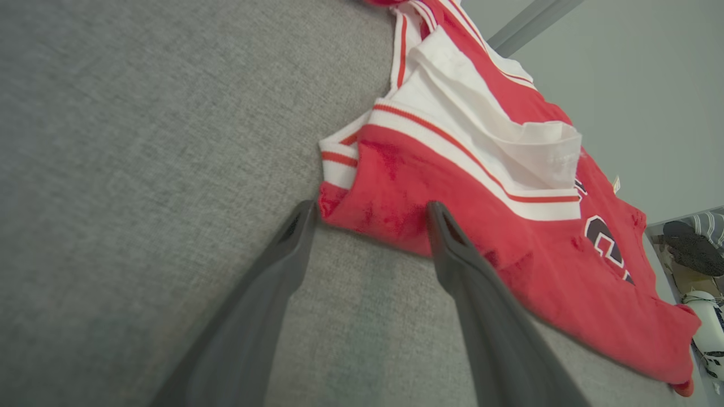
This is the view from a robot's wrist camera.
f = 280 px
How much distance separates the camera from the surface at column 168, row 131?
Roughly 0.080 m.
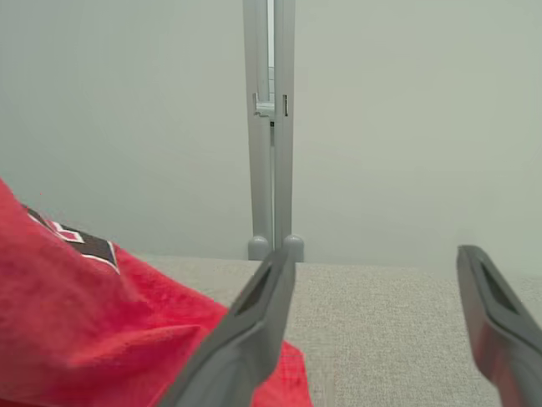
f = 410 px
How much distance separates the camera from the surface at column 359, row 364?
Roughly 0.300 m.
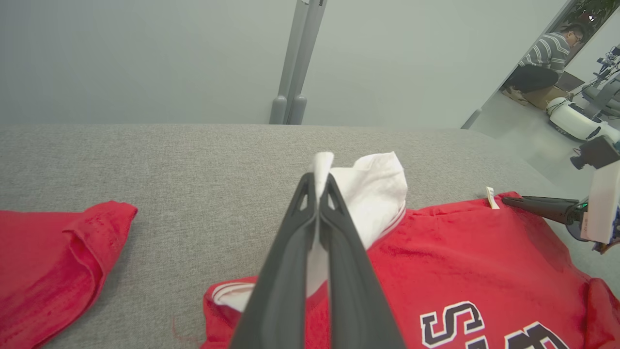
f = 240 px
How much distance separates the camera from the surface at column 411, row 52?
Roughly 0.636 m.
